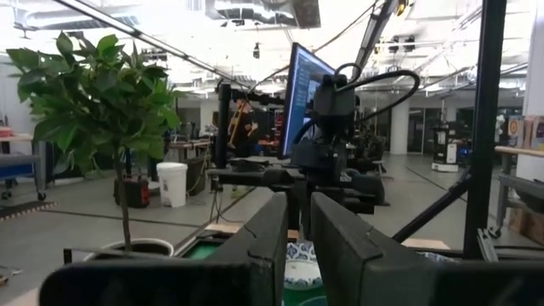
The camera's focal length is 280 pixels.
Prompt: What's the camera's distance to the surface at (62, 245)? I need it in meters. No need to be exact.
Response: approx. 2.68 meters

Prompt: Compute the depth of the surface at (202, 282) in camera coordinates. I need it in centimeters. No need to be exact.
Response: approx. 4 centimeters

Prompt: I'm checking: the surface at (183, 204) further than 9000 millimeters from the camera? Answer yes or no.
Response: no

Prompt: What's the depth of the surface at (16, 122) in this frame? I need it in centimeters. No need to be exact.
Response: approx. 424 centimeters

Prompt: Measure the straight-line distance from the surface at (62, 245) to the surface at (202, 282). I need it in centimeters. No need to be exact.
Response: approx. 347 centimeters

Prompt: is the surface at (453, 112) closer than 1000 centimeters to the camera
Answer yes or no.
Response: yes

